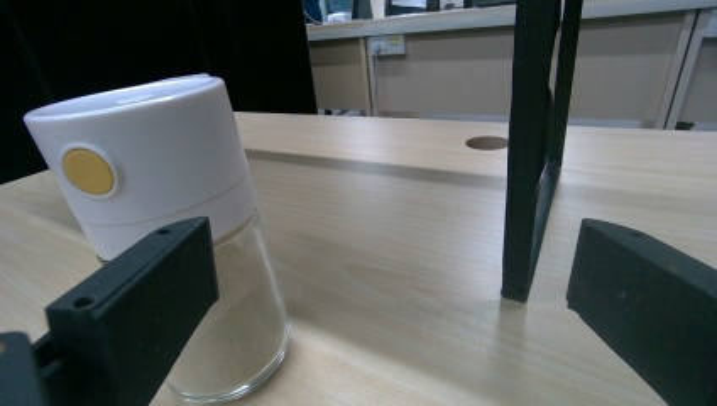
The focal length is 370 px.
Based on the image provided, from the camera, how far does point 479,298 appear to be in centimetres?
23.3

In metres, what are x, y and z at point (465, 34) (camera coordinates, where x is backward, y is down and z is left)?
(-1.480, -0.680, -0.436)

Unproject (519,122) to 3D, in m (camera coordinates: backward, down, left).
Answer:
(-0.186, -0.041, -0.082)

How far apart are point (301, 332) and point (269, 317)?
0.111 feet

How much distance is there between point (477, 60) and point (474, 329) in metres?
1.516

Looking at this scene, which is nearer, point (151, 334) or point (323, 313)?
point (151, 334)

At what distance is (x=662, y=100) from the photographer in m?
1.263

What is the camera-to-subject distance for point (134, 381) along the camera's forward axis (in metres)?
0.065

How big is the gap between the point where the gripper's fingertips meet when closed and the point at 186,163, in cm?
8.7

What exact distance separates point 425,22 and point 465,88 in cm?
32.5

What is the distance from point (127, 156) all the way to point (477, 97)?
1619 mm

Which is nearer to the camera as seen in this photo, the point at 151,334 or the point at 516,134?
the point at 151,334

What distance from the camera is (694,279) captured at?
0.209ft

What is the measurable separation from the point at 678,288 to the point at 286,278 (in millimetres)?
237

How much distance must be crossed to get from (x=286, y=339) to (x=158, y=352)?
0.149 m

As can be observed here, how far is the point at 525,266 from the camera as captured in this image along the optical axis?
0.218 m

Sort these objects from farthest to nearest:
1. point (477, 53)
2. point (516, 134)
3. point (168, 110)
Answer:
point (477, 53)
point (516, 134)
point (168, 110)

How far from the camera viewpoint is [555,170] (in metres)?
0.381

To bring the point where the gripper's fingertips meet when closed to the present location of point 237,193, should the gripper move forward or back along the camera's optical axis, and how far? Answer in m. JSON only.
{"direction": "forward", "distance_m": 0.056}

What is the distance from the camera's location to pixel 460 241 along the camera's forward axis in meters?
0.292

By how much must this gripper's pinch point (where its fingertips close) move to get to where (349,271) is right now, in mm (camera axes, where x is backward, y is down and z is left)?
(-158, 44, 15)

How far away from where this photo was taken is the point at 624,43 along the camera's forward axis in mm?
1255

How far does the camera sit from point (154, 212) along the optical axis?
0.147 metres

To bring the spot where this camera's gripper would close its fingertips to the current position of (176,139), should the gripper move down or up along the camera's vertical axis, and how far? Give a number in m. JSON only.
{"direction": "up", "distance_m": 0.031}

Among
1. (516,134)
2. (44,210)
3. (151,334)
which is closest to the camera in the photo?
(151,334)

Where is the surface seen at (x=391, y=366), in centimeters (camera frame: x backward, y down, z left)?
(-19.5, 8.7, -1.8)

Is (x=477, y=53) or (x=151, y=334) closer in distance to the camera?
(x=151, y=334)
